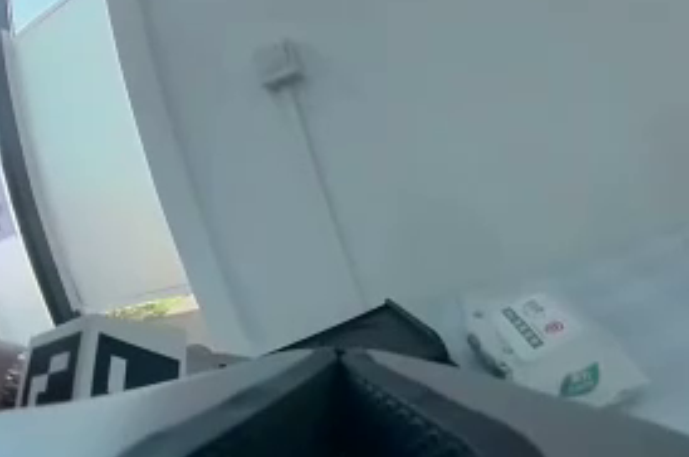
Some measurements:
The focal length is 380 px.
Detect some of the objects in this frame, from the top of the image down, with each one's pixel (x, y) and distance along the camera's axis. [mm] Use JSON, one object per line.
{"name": "black tray", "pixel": [388, 327], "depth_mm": 408}
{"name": "white wipes packet", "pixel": [531, 340], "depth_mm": 308}

